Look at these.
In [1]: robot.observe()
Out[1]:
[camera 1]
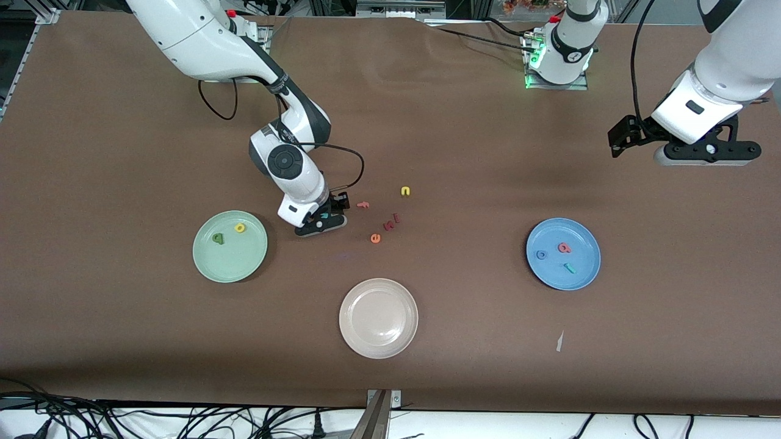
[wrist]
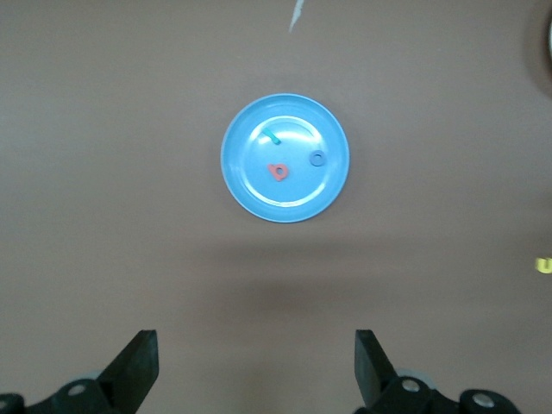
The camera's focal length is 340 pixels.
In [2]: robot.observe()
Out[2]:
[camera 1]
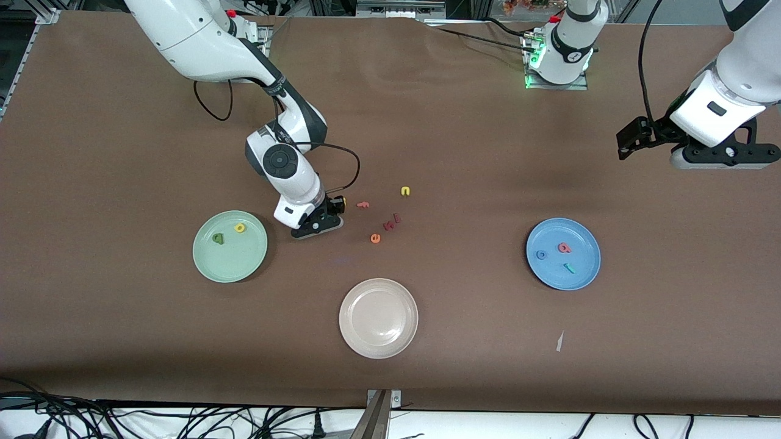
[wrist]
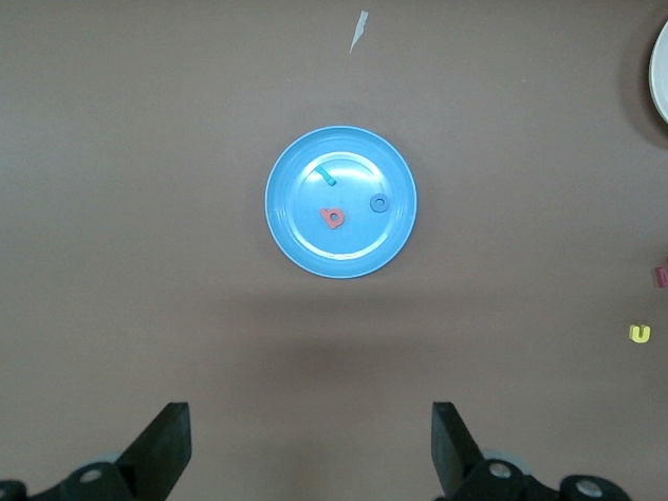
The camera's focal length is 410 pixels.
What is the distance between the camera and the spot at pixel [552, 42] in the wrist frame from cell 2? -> Roughly 52.3 centimeters.
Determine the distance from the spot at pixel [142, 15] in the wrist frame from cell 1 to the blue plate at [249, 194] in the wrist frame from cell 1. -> Best guess: 32.9 centimeters.
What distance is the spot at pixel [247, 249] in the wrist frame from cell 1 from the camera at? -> About 56.1 centimeters from the camera.
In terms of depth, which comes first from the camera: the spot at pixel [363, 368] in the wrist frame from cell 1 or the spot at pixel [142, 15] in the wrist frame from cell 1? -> The spot at pixel [363, 368] in the wrist frame from cell 1, I think.
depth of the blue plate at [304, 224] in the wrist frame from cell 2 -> 55.5 centimeters.
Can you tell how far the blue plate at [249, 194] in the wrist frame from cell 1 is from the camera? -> That's 53.7 centimeters.
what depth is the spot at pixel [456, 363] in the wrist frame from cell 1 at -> About 56.5 centimeters from the camera.
